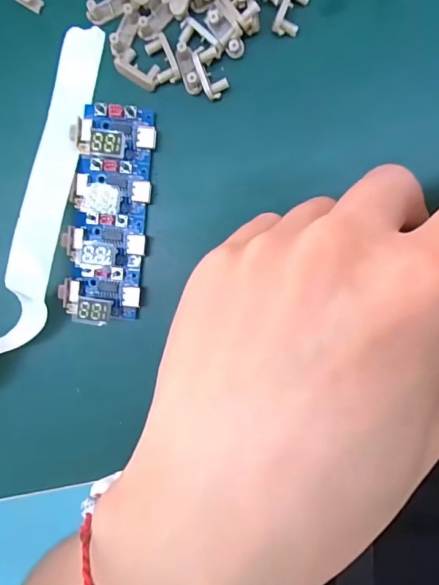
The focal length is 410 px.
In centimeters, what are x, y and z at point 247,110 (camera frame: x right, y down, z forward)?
(1.2, -7.6, 17.3)

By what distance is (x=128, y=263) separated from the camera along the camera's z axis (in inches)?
6.82

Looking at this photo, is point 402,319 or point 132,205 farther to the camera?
point 132,205

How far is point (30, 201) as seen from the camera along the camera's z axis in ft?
0.523

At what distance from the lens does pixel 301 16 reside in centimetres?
16.6

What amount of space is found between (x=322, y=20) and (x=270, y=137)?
0.048 m

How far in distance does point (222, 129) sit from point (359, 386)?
0.126 m

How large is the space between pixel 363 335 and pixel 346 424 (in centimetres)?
1.9

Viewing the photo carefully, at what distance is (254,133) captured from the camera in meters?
0.175

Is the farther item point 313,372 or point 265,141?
point 265,141

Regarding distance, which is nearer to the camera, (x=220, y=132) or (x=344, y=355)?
(x=344, y=355)

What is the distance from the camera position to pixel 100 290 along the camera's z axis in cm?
17.5

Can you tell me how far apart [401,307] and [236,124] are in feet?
0.386

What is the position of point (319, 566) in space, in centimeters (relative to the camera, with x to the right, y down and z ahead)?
(2.3, 6.4, 9.7)

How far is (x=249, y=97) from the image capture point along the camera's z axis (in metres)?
0.172

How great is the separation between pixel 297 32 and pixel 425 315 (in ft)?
0.446

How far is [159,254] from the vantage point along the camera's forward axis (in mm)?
178

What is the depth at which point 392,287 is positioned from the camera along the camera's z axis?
0.291 feet

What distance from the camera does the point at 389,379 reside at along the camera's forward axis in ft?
0.288

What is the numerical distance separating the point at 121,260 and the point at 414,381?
12.2 centimetres

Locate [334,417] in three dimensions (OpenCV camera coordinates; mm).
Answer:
(25, 27, 89)
